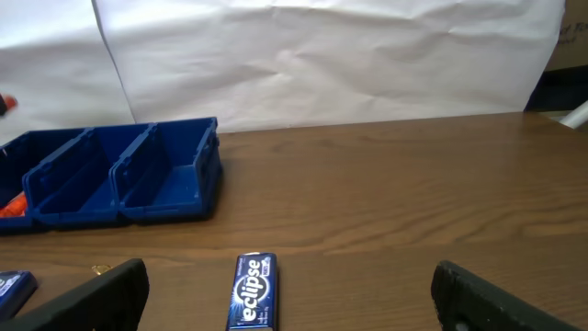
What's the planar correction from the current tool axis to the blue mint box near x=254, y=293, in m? 0.035 to the left; 0.143 down
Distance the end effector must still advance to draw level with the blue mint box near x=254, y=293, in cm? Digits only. 10.2
